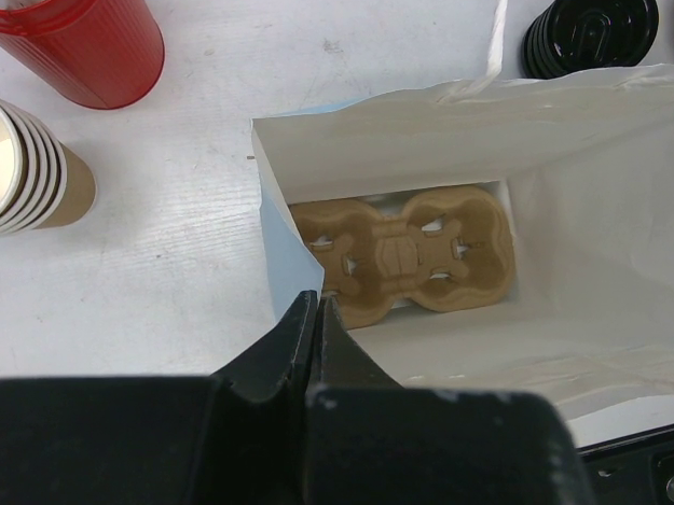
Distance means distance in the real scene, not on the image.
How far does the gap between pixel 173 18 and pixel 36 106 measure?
0.142 meters

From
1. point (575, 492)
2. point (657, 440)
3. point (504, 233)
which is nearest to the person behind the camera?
point (575, 492)

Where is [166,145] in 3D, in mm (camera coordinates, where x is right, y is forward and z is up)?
(-154, 380, 96)

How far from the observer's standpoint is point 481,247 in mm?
372

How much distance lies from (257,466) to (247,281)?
0.344m

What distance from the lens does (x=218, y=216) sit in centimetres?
38.7

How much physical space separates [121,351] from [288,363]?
347mm

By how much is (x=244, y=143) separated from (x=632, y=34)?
1.167 ft

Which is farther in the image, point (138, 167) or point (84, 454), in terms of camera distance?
point (138, 167)

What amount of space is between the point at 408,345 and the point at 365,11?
316 mm

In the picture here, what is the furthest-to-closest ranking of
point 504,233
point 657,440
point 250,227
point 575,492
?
point 657,440 > point 250,227 > point 504,233 > point 575,492

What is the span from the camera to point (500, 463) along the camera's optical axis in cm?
2.9

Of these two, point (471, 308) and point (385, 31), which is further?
point (385, 31)

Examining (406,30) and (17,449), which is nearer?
(17,449)

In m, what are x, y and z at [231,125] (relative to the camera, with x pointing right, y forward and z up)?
(-0.097, 0.389, 0.117)

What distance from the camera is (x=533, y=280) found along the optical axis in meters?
0.386

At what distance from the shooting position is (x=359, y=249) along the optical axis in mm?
354

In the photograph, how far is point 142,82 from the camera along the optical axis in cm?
35.7

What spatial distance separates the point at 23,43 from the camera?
0.825 feet

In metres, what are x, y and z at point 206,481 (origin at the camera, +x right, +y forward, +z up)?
(-0.011, 0.035, -0.019)

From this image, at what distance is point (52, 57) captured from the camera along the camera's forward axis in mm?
270

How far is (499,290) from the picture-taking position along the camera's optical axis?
14.54 inches

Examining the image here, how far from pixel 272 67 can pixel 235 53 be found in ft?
0.116
